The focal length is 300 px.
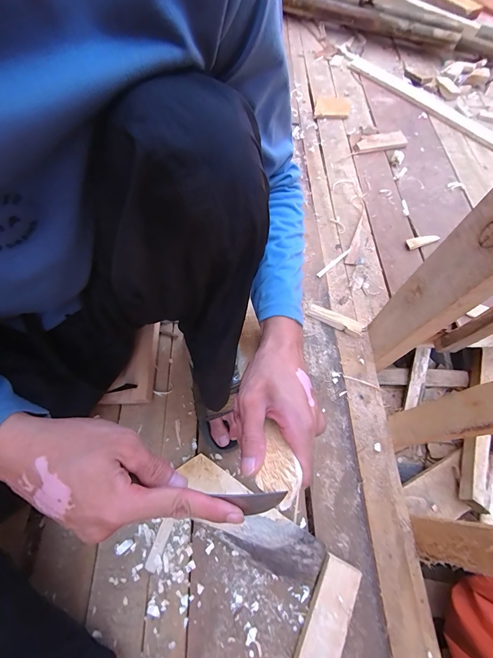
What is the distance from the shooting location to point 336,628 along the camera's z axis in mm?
424

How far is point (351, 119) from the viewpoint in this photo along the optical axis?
1.074 meters

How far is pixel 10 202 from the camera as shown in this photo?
0.665 ft

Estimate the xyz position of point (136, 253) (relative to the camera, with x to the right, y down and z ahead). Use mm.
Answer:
(-87, -60, 236)

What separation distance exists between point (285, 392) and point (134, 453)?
0.431 ft

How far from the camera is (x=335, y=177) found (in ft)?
2.972

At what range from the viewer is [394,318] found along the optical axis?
56.0 centimetres

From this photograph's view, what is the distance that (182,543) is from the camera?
484 millimetres

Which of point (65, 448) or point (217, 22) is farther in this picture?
point (65, 448)

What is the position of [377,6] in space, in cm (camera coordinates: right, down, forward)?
(55.1, -135.4, 125.4)

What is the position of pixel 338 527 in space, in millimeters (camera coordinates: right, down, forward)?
(153, 329, 495)

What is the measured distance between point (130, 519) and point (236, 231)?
0.220 m

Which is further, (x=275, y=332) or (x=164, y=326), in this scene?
(x=164, y=326)

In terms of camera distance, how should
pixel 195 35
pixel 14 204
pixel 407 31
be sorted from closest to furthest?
1. pixel 195 35
2. pixel 14 204
3. pixel 407 31

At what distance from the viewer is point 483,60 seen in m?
1.237

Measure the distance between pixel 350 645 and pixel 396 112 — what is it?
145.4 cm

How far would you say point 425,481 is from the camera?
2.598ft

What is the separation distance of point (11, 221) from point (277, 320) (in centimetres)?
23.0

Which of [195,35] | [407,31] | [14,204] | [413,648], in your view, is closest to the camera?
[195,35]

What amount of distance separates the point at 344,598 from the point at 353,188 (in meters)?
0.930

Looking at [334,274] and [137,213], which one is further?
[334,274]

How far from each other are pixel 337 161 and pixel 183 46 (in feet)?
2.958

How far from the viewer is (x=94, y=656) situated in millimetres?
377
